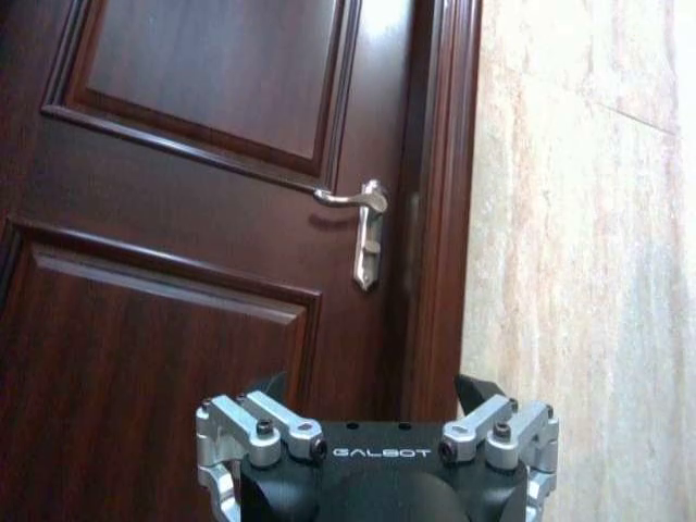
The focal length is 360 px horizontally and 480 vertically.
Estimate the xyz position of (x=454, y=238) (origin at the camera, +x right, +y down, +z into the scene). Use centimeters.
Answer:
(14.8, -2.9, 52.0)

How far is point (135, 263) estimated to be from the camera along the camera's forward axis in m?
0.53

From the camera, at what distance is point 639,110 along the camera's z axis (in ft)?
2.20

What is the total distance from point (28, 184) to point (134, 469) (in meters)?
0.34

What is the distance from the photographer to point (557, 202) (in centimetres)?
59.3

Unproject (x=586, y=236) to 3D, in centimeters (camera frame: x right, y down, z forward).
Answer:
(39.5, -3.6, 59.7)

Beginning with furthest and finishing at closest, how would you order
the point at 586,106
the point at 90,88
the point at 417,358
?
the point at 586,106, the point at 90,88, the point at 417,358

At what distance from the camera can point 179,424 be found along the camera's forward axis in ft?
1.68

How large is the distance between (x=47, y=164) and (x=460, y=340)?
0.63m

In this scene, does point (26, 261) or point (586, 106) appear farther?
point (586, 106)

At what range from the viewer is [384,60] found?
2.206 feet

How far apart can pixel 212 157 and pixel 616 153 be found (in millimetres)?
709

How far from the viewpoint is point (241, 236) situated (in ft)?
1.86

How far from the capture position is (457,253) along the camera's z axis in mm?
516

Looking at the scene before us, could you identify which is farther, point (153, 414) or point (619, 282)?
point (619, 282)

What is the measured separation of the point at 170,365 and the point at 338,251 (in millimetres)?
288

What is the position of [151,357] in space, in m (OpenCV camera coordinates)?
(-0.294, 0.101, 0.515)

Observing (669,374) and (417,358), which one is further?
(669,374)

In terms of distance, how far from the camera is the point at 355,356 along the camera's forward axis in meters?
0.58

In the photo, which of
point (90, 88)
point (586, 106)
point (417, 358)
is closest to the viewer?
point (417, 358)

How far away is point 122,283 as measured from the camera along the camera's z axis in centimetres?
52.0

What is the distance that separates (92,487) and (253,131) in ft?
1.49

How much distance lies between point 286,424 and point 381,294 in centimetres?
46.9
